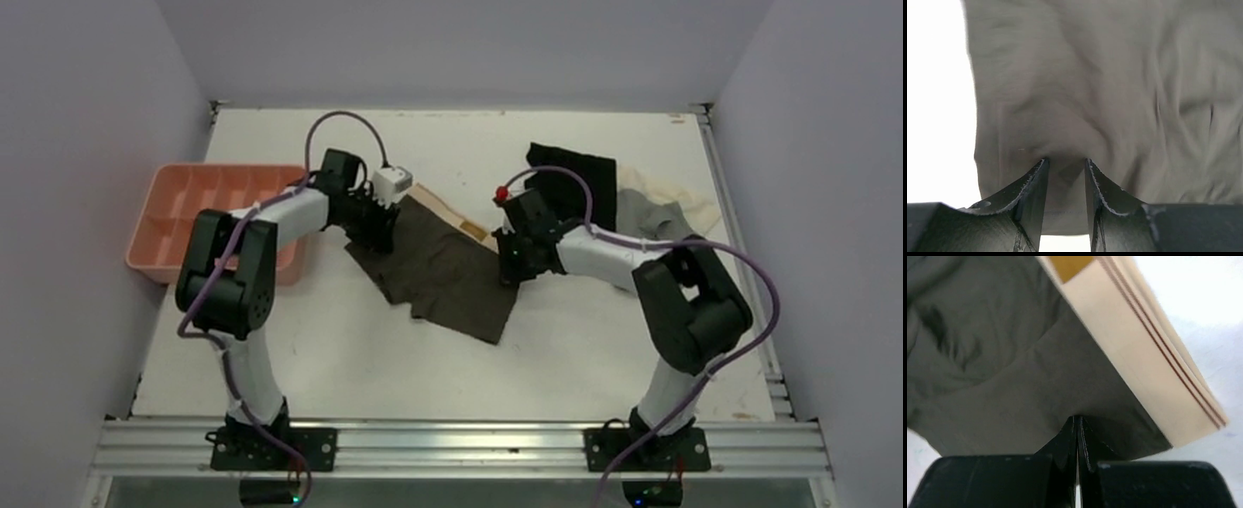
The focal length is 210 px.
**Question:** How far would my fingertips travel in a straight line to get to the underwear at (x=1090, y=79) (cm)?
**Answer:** approximately 6.1 centimeters

